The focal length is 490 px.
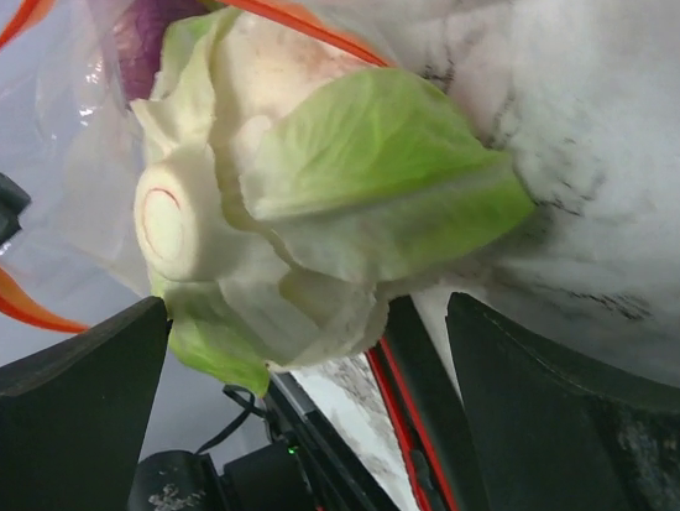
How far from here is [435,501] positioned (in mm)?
183

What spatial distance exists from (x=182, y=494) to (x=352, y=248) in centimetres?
28.8

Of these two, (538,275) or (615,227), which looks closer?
(615,227)

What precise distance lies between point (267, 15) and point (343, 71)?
0.023 metres

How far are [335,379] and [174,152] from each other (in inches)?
8.07

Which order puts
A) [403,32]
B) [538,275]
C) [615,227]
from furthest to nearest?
[403,32] > [538,275] > [615,227]

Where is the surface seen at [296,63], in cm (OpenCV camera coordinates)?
(-1.1, -5.0, 12.5)

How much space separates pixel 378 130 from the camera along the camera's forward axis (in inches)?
4.44

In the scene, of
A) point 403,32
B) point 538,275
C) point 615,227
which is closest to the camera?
point 615,227

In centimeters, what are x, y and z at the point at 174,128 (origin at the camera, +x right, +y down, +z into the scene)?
(-4.5, -3.5, 13.1)

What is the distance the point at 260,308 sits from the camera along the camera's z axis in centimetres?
12.9

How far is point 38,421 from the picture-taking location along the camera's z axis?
0.079 m

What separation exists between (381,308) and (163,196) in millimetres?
67

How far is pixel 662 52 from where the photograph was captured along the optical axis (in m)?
0.093

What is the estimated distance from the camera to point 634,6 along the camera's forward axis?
95 millimetres

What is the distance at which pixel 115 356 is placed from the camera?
10.9 centimetres

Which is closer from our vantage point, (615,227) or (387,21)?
(615,227)

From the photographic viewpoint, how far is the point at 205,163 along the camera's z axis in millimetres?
122

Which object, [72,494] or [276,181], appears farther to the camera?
[276,181]

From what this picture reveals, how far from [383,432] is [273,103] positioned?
0.189 metres

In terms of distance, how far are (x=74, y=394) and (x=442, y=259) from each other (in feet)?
0.286

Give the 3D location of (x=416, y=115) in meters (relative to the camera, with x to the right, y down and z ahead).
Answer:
(0.018, -0.034, 0.116)

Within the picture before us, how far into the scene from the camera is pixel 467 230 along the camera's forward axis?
123 mm
